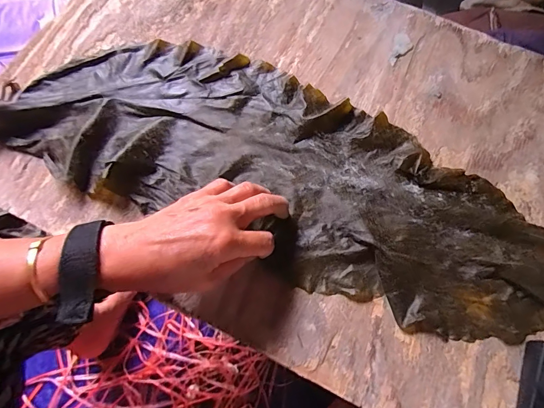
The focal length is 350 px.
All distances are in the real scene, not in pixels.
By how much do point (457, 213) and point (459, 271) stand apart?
0.06 meters

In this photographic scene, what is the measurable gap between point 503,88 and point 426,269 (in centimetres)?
24.7

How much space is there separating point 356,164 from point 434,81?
151mm

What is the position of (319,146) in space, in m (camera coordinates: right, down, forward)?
(0.054, -0.065, 0.382)

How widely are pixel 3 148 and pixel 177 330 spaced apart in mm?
443

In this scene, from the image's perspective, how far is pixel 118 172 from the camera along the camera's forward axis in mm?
383

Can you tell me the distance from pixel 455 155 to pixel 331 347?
0.786 ft

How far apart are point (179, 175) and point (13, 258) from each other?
0.498 feet

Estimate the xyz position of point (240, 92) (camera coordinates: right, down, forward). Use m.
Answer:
(-0.035, -0.134, 0.412)

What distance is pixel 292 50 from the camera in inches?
16.69

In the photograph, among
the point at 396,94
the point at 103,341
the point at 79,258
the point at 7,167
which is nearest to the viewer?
the point at 79,258

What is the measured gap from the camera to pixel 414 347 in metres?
0.32

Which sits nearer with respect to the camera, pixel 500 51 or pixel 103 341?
pixel 500 51

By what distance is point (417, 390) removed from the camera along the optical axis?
30.8 centimetres

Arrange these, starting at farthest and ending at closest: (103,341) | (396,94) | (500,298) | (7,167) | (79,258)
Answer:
(103,341)
(7,167)
(396,94)
(500,298)
(79,258)

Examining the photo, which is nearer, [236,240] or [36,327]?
[236,240]

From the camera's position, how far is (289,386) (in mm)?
685

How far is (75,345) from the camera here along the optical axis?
712 millimetres

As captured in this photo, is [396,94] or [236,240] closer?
[236,240]

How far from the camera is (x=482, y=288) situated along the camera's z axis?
1.047 ft

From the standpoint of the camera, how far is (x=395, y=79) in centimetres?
39.7

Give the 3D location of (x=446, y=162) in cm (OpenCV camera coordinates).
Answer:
(19.4, -4.6, 35.9)

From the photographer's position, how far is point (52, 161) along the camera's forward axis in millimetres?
406
